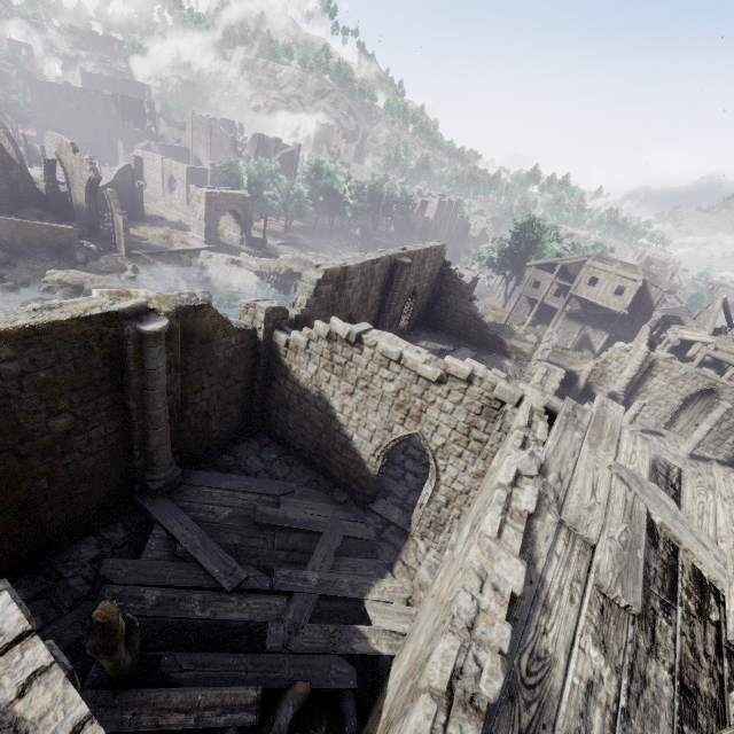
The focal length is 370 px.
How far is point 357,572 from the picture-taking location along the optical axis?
37.5 ft

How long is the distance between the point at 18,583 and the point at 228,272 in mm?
37420

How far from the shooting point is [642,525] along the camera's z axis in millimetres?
6676

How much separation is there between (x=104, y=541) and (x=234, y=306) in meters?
30.4

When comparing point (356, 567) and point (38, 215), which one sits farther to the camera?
point (38, 215)

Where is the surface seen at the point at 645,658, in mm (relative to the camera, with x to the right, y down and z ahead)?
(3981, 4178, 5254)

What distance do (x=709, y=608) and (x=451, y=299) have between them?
25504mm

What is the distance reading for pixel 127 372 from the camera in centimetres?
920

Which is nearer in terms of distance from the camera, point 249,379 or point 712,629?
point 712,629

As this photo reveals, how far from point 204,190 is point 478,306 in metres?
36.7

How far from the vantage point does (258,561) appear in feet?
35.2

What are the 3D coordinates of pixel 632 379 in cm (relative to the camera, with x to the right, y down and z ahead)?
(1786, 81, 2469)

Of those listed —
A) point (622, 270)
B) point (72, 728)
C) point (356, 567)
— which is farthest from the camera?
point (622, 270)

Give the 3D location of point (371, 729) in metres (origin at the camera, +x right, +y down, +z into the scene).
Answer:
(0.07, 6.65, 6.73)

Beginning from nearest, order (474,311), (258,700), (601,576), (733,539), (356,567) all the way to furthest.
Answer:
(601,576) → (733,539) → (258,700) → (356,567) → (474,311)

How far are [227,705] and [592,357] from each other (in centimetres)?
4059

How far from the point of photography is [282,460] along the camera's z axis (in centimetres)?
1472

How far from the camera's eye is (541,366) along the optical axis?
1181 centimetres

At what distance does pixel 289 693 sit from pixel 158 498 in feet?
21.4

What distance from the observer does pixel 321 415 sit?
13.5m

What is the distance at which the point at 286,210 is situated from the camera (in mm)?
59594

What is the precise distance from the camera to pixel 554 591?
5602 millimetres

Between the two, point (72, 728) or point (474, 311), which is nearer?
point (72, 728)
